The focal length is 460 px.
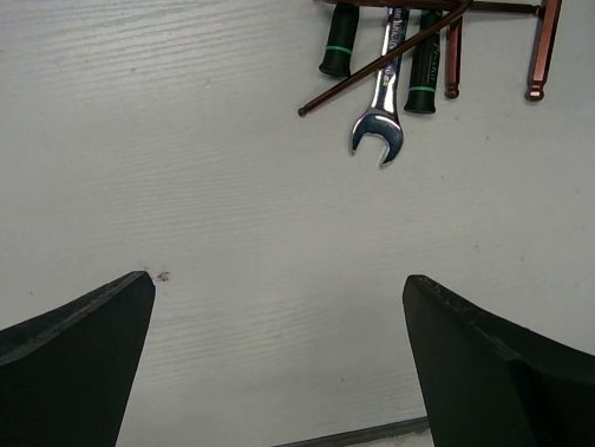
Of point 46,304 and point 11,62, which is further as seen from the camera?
point 46,304

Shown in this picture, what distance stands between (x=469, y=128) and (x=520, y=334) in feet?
0.771

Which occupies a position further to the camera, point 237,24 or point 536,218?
point 536,218

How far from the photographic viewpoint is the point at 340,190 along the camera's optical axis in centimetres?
30.0

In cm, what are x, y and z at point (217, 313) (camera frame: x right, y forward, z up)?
(-5.3, 30.6, -6.0)

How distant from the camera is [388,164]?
30.0 cm

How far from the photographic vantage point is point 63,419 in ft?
0.306

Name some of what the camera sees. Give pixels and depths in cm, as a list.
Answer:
- small silver wrench (386, 88): 29.0 cm

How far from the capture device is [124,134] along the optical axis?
0.282m

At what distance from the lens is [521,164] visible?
0.309 m

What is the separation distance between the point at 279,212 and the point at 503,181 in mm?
152

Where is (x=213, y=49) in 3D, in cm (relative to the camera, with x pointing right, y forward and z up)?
(-5.1, 28.0, 10.5)

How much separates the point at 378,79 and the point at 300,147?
0.064 metres

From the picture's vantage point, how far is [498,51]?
0.972ft

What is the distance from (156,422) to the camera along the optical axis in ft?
1.031

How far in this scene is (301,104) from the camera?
29.0cm

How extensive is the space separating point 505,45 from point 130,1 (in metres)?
0.234

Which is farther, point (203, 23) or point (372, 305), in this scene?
point (372, 305)
